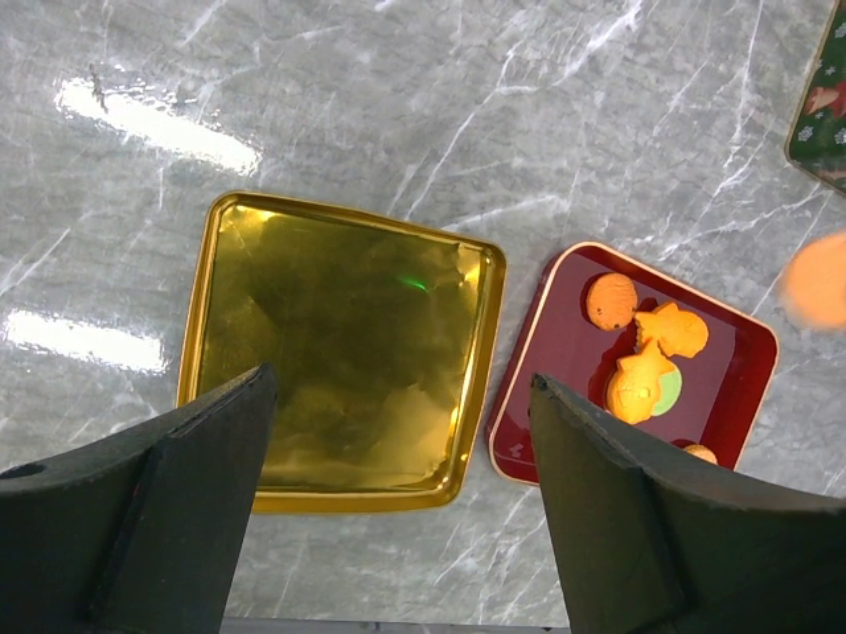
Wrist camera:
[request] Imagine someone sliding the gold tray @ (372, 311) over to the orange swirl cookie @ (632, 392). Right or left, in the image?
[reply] right
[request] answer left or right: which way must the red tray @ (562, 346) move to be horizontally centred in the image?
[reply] left
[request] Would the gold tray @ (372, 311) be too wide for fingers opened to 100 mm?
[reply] yep
